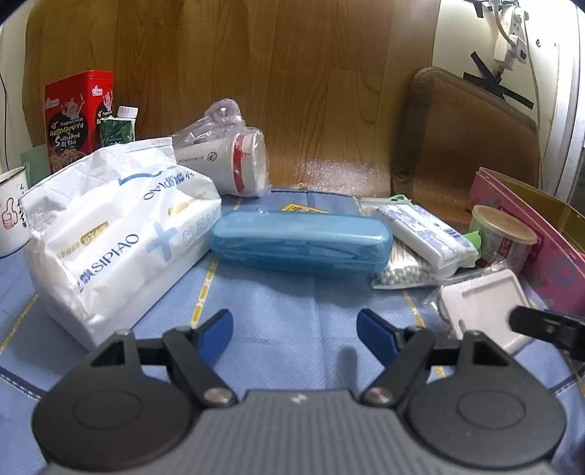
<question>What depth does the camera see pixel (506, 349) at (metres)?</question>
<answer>roughly 0.149 metres</answer>
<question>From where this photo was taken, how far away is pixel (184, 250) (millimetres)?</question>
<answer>roughly 193 millimetres</answer>
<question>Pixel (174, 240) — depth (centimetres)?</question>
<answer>roughly 17.8 centimetres</answer>
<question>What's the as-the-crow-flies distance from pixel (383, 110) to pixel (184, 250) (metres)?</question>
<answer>roughly 0.385 metres</answer>
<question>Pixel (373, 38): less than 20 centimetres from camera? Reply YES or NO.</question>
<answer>NO</answer>
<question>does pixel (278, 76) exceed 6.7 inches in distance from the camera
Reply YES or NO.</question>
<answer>YES</answer>
